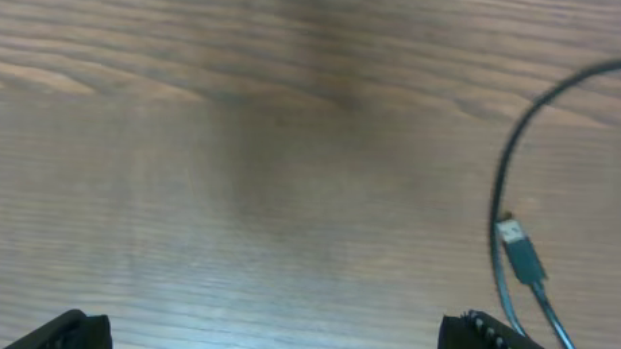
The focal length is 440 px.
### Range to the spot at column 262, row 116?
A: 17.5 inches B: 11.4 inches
B

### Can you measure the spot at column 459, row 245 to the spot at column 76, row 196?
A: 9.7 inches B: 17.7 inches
A

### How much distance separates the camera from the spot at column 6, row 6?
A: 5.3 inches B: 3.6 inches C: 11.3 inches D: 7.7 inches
C

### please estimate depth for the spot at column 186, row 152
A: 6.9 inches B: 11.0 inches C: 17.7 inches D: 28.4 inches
B

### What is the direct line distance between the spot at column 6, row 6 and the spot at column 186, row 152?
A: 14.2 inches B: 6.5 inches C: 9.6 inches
B

